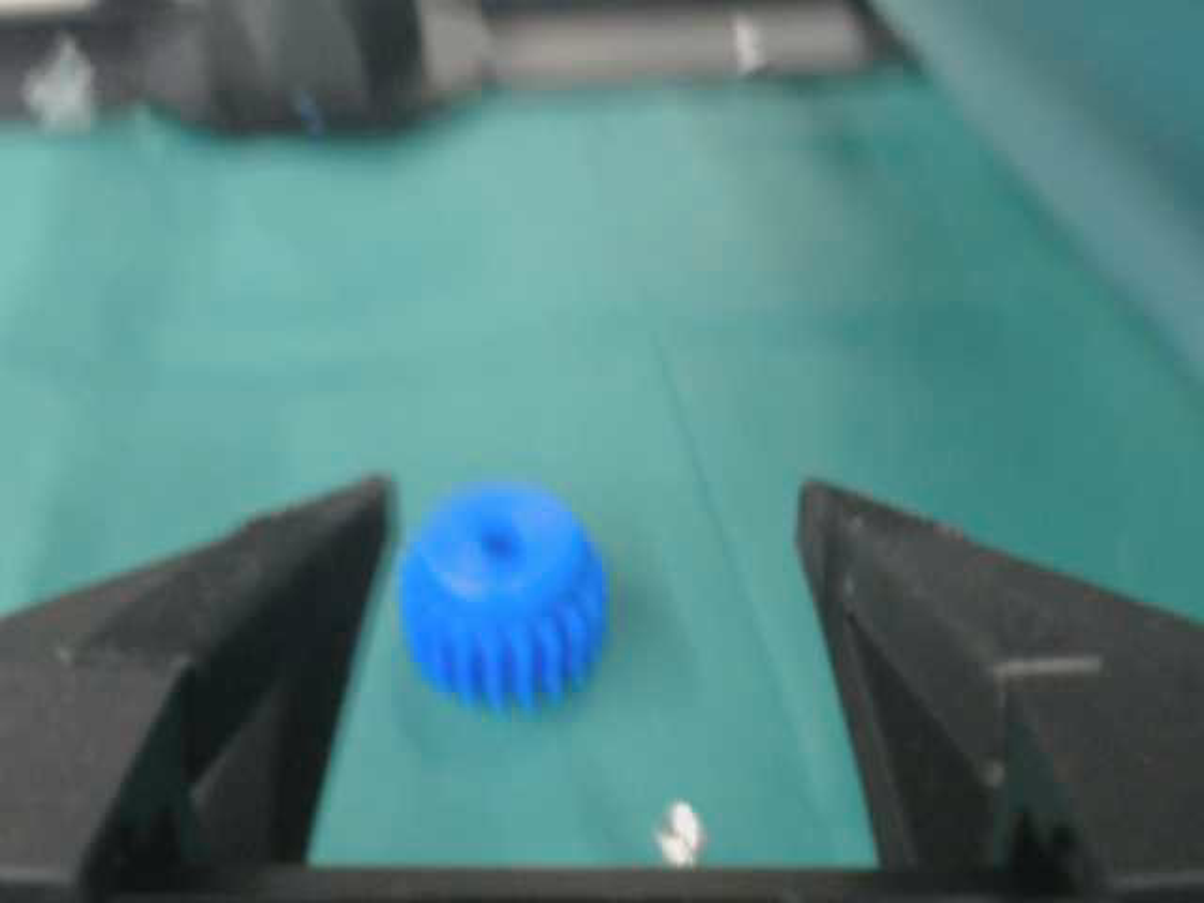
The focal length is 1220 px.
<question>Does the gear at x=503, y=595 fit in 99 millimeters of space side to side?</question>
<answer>Yes.</answer>
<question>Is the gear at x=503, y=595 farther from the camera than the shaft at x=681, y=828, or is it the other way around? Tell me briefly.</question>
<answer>The gear is further away.</answer>
